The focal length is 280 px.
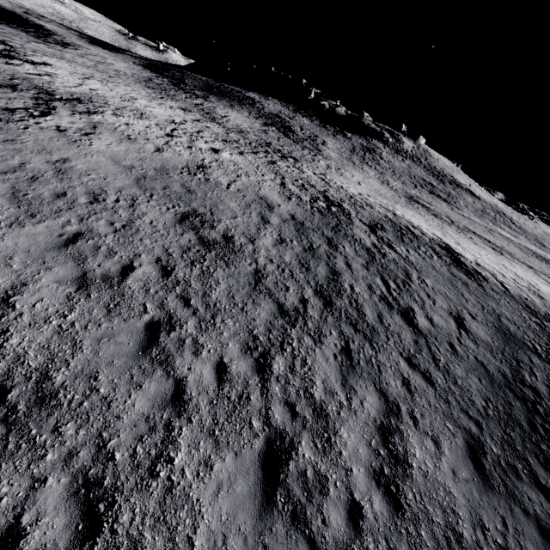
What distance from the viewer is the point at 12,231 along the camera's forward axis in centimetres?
762

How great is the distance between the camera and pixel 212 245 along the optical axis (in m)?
10.6

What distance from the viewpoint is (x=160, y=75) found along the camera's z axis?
183 feet

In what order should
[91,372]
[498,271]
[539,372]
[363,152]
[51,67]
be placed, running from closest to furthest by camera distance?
[91,372] → [539,372] → [498,271] → [51,67] → [363,152]

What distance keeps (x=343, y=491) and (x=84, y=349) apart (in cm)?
642

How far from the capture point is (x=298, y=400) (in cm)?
702

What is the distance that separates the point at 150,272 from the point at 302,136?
50.6m

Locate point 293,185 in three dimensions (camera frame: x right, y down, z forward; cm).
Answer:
(136, -659, 2017)

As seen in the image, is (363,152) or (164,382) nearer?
(164,382)

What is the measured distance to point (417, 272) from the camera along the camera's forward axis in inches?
590

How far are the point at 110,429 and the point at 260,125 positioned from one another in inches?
1921

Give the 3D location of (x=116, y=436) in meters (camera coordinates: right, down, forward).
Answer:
(-3.00, 3.06, 5.20)

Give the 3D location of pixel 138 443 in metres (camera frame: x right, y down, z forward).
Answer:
(-2.60, 3.22, 5.24)

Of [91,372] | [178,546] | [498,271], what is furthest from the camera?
[498,271]

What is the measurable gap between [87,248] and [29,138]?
7260 mm

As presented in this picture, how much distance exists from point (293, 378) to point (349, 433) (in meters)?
1.86

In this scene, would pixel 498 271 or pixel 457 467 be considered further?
pixel 498 271

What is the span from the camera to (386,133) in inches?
2923

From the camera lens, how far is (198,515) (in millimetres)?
4809

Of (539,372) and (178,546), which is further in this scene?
(539,372)

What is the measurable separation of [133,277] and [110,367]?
9.38 ft

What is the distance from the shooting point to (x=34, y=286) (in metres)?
6.74

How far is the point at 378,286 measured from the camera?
12.5 meters
